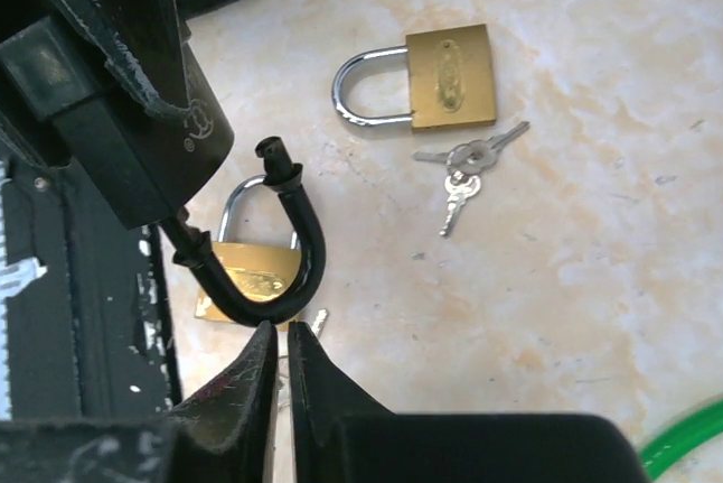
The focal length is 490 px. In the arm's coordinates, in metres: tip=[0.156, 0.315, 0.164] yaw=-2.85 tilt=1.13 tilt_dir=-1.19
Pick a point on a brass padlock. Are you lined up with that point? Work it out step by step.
Brass padlock: at (451, 85)
Going straight down, the gripper lands at: (338, 358)
Offset right in the image ≈ 0.076 m
Offset up in the image ≈ 0.162 m
Image right, in the arm's axes = (cos(yaw), sin(yaw)) = (cos(-2.85), sin(-2.85)) = (-0.958, -0.287)
Image up, in the arm's axes = (-sin(yaw), cos(yaw)) = (0.287, -0.958)
Move = offset right × image right + offset up × image up = 0.076 × (-0.958, -0.287) + 0.162 × (0.287, -0.958) = (-0.026, -0.177) m
Target = tip + move = (0.156, 0.315) + (-0.026, -0.177) = (0.130, 0.138) m
Length of the move = √((-0.026)² + (-0.177)²) = 0.179 m
Lined up (within 0.02 m)? 0.179 ≥ 0.02, so no
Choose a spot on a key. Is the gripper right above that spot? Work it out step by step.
Key: at (461, 186)
Going straight down, the gripper lands at: (338, 358)
Offset right in the image ≈ 0.079 m
Offset up in the image ≈ 0.102 m
Image right, in the arm's axes = (cos(yaw), sin(yaw)) = (cos(-2.85), sin(-2.85)) = (-0.958, -0.287)
Image up, in the arm's axes = (-sin(yaw), cos(yaw)) = (0.287, -0.958)
Move = offset right × image right + offset up × image up = 0.079 × (-0.958, -0.287) + 0.102 × (0.287, -0.958) = (-0.046, -0.120) m
Target = tip + move = (0.156, 0.315) + (-0.046, -0.120) = (0.110, 0.195) m
Length of the move = √((-0.046)² + (-0.120)²) = 0.129 m
Lined up (within 0.02 m)? 0.129 ≥ 0.02, so no
